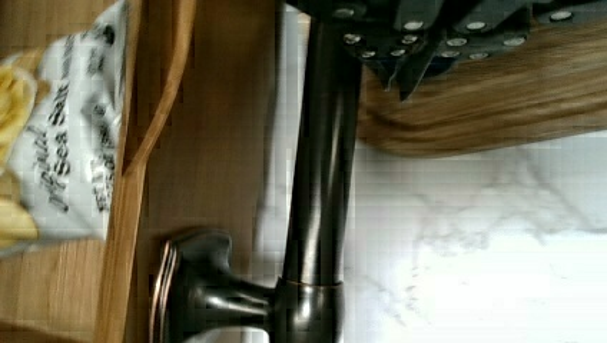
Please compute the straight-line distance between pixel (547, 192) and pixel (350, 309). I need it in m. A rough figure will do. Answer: 0.12 m
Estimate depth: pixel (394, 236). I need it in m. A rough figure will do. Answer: 0.23 m
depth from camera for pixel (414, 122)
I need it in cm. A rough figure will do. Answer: 22 cm
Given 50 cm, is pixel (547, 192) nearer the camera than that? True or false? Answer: true
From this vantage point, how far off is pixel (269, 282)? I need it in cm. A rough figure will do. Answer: 25 cm
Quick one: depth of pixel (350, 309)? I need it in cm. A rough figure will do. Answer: 24 cm
